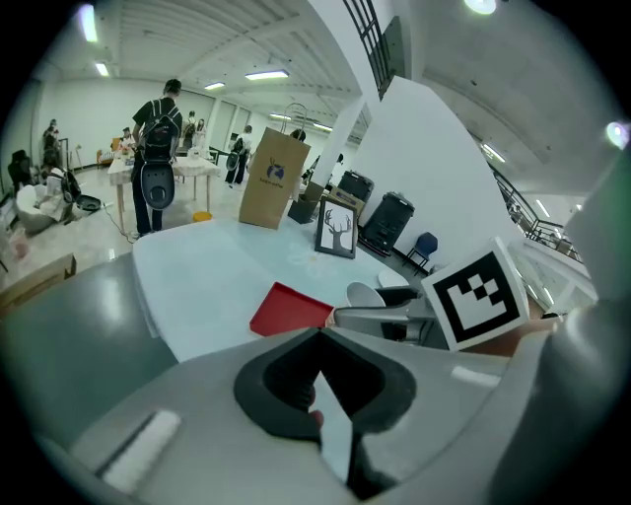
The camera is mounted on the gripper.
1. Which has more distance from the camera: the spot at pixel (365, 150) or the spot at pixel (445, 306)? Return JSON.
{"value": "spot at pixel (365, 150)"}
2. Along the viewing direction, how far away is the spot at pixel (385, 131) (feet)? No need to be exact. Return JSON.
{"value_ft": 7}
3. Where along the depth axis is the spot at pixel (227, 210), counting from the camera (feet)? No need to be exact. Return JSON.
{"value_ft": 7}
